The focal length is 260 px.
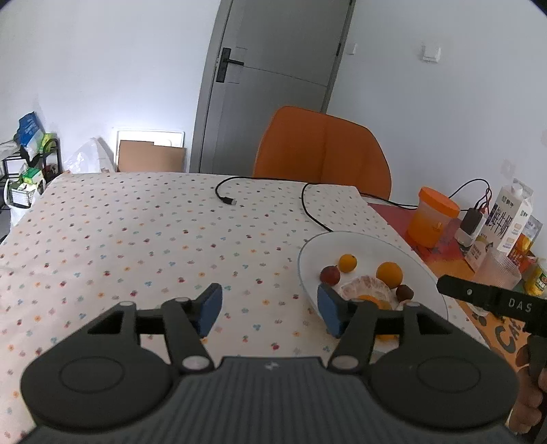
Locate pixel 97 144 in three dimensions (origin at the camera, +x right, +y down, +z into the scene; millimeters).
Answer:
(-1062, -512, 1222)

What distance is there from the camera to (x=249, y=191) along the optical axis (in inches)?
19.26

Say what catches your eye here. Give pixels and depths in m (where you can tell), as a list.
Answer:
- black cable [303,203]
- white plate [412,262]: 0.339 m
- milk carton [511,218]
- dark red fruit [329,274]: 0.302 m
- orange chair [321,150]: 0.782 m

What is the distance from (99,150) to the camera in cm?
123.1

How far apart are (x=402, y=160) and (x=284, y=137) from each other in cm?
69.5

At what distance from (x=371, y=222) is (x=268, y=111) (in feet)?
4.438

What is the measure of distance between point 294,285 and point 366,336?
9.16 inches

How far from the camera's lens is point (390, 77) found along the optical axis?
1069mm

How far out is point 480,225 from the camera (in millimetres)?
535

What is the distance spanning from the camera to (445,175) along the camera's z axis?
84.5 centimetres

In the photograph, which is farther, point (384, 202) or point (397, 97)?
point (397, 97)

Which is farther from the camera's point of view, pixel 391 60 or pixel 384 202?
pixel 391 60

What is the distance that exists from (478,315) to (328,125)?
2.279ft

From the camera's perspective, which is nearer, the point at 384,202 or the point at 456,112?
the point at 384,202

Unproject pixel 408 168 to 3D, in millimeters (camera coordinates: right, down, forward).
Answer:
(629, -277, 1038)

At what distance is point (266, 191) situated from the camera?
507 millimetres

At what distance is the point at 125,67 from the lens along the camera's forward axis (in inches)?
45.46

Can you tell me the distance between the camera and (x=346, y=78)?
143.5 cm
